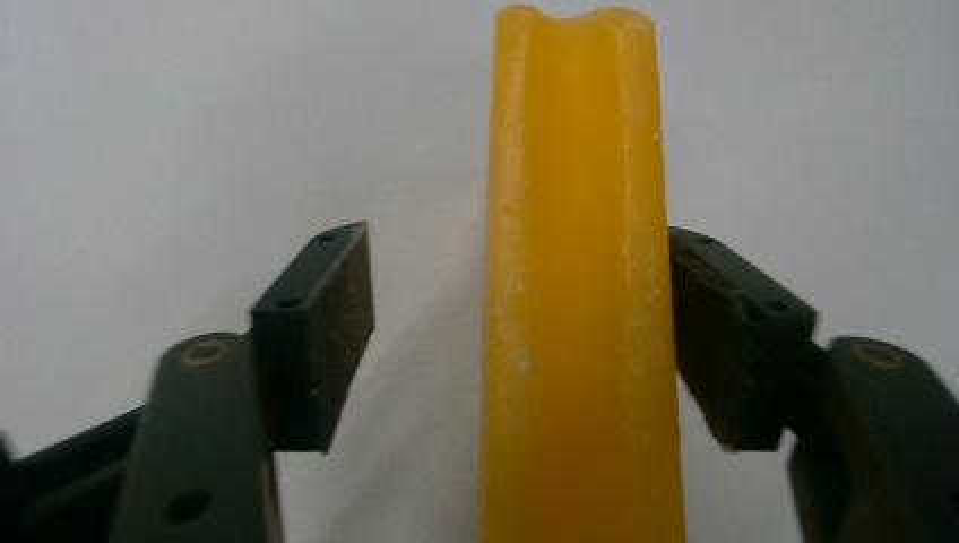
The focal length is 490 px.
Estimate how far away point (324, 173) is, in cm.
15.4
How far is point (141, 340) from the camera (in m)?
0.14
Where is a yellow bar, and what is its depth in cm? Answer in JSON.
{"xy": [580, 433], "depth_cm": 7.3}
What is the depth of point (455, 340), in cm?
14.2
